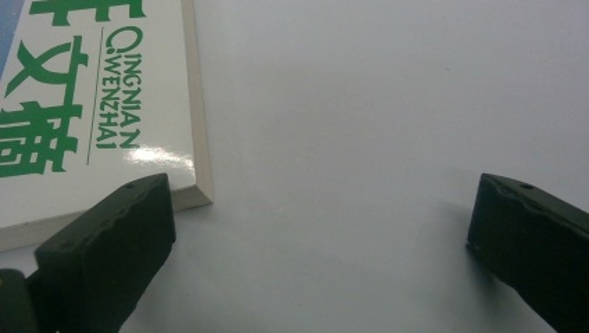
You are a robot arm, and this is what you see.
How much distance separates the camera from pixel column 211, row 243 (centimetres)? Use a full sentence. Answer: Along the camera's viewing axis, pixel column 211, row 243 is 10.1 centimetres out.
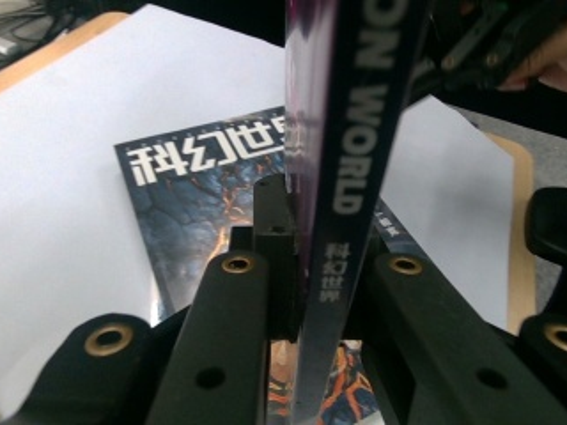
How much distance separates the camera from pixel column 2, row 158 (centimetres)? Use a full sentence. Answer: Along the camera's viewing axis, pixel column 2, row 158 is 32.5 centimetres out.
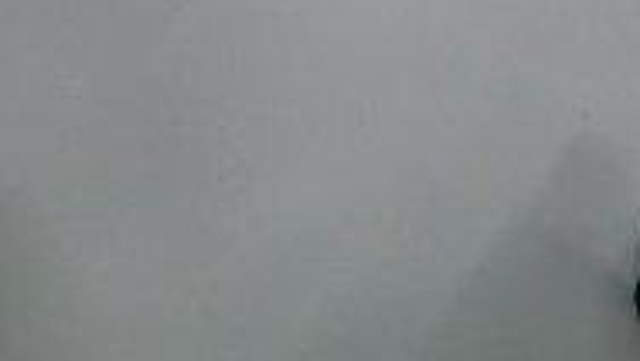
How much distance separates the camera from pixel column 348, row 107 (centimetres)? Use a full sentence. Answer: Along the camera's viewing axis, pixel column 348, row 107 is 10.6 centimetres out.
